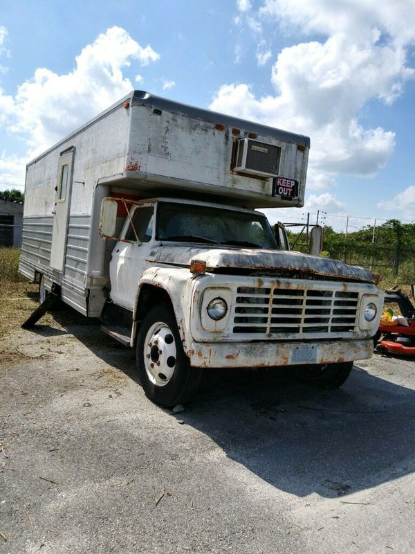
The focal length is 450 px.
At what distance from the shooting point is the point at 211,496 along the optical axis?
293 centimetres

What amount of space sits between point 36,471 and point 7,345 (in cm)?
377

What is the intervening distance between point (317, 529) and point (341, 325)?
2167 mm

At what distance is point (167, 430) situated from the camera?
3893 millimetres

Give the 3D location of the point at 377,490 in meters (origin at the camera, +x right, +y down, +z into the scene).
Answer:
(1.18, 1.47, 3.13)

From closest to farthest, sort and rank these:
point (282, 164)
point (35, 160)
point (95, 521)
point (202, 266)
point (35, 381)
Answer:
point (95, 521)
point (202, 266)
point (35, 381)
point (282, 164)
point (35, 160)

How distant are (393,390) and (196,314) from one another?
3.04 metres

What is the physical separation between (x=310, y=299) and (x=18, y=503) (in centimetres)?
279

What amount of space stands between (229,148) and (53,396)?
3.52 meters

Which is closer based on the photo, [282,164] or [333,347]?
[333,347]

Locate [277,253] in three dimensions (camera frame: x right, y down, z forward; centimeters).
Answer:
(66, -22, 425)

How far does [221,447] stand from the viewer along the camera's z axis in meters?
3.66

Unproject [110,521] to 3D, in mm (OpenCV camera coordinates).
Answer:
(-562, 1410, 2623)

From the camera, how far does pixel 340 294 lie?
4.42m

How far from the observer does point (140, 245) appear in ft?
17.6

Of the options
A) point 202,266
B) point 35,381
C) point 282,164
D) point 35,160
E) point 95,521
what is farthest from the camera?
point 35,160

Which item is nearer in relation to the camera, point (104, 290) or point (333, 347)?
point (333, 347)

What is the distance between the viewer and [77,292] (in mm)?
6500

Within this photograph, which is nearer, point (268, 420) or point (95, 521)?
point (95, 521)

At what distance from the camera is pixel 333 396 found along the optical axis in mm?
5062

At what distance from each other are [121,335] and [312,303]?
2.33 m

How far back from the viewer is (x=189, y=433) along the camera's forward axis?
387 cm

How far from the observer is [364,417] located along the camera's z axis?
449cm
